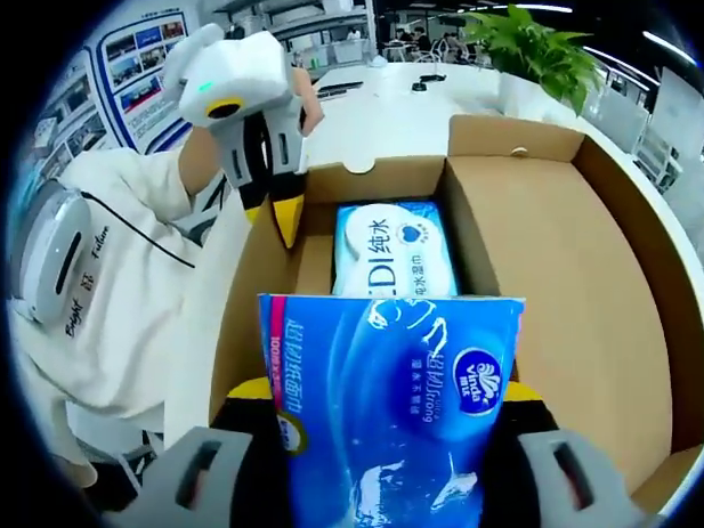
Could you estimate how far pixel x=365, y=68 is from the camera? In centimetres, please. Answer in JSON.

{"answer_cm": 101.7}

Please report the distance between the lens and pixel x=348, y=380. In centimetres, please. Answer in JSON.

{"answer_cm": 6.4}

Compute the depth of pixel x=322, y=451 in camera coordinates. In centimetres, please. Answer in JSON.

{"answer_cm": 6.1}

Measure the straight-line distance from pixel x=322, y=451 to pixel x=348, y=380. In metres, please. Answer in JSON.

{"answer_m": 0.029}

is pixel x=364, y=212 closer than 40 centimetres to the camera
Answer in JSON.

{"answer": true}

